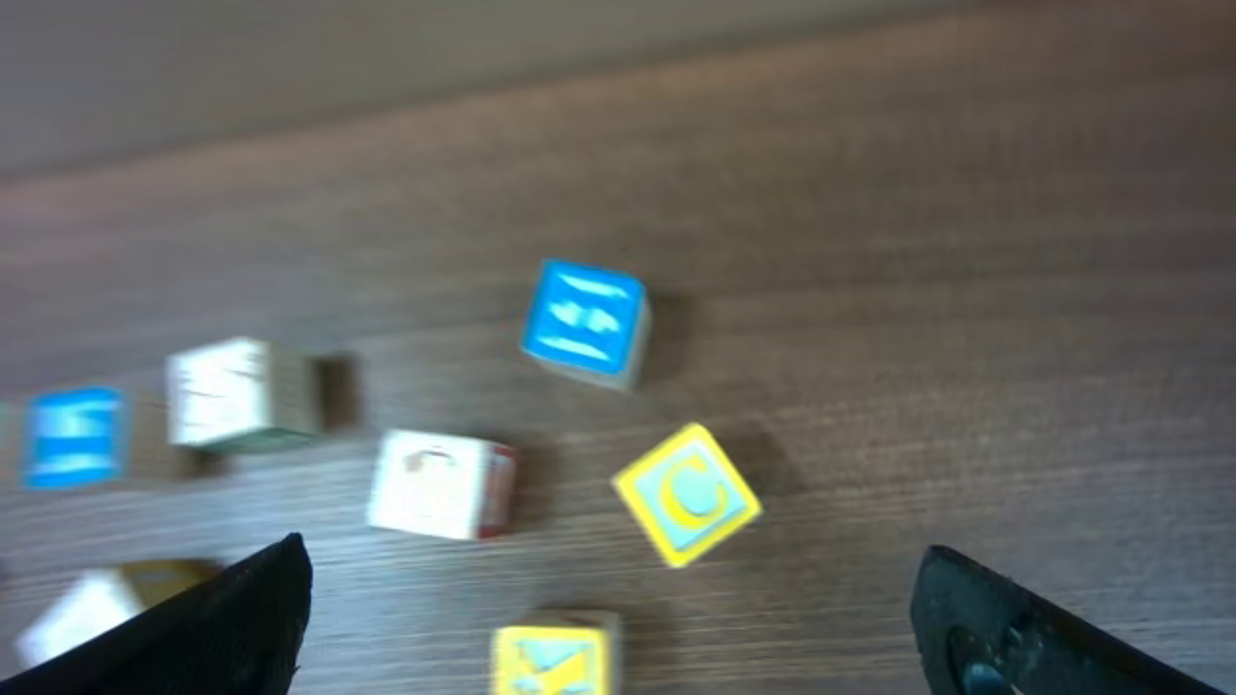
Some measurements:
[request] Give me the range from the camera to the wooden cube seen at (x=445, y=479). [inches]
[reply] It's 7.3 inches away.
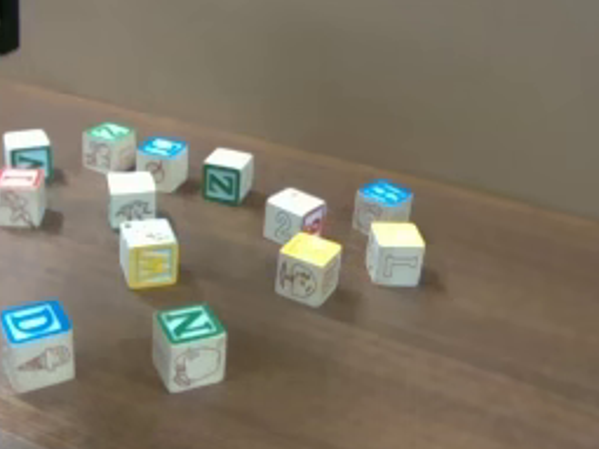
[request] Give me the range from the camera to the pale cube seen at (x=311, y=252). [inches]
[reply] It's 18.1 inches away.
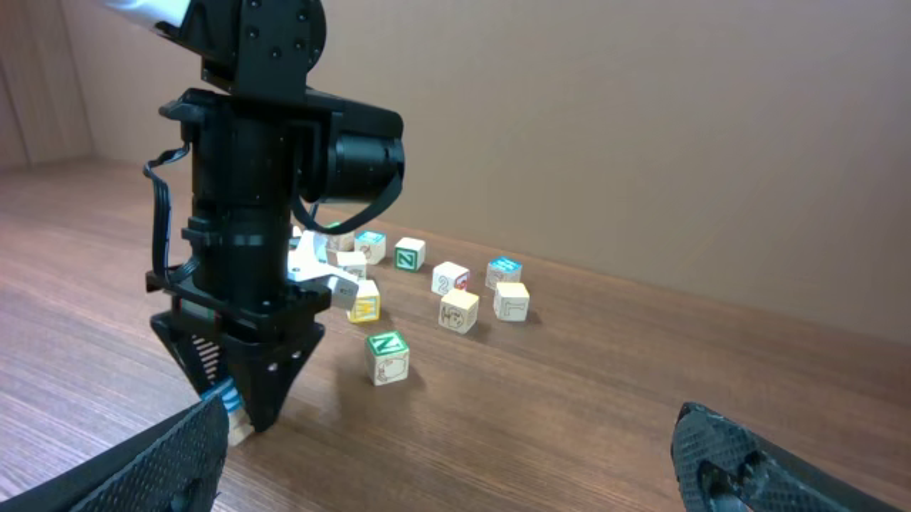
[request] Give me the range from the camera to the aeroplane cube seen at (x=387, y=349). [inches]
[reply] It's 14.7 inches away.
